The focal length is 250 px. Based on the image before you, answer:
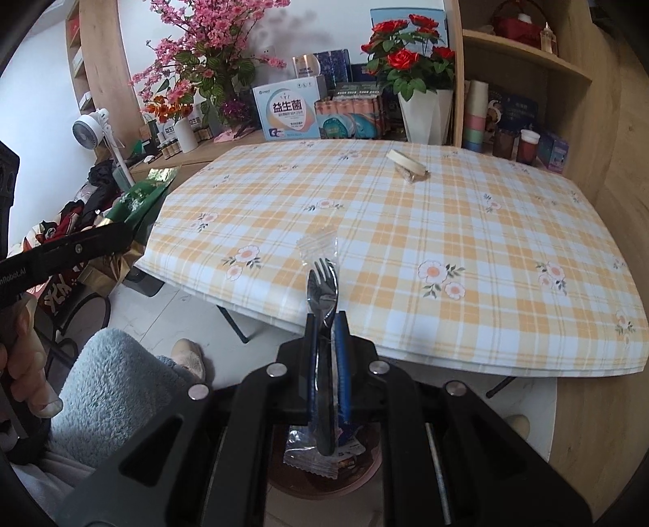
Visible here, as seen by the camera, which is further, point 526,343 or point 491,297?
point 491,297

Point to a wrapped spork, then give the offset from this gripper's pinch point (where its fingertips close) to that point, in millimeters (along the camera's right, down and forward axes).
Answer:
(322, 284), offset (-2, -24, 1)

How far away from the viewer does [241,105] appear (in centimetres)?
99.2

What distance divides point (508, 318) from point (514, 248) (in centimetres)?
13.3

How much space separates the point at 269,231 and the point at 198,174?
48.1 cm

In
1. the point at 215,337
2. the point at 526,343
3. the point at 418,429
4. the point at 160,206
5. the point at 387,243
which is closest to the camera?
the point at 418,429

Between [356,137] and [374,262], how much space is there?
0.53m

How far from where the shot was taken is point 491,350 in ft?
0.71

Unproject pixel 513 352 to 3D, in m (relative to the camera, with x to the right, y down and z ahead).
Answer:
(0.210, 0.102, 0.205)

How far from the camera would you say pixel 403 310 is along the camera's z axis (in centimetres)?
26.5

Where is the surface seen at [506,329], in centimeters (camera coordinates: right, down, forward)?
(20.5, 7.9, 22.0)

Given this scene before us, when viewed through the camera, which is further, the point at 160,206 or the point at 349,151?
the point at 349,151

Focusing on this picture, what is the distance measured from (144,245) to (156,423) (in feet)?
0.42

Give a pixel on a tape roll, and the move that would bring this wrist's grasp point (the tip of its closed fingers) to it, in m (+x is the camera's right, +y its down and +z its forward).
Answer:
(407, 161), offset (0.157, -0.225, 0.306)

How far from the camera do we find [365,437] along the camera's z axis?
0.48 m

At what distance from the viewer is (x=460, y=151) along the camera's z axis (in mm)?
566

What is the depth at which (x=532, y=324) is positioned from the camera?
214mm

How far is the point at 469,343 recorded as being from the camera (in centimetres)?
22.7

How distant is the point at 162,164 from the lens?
1.13 m
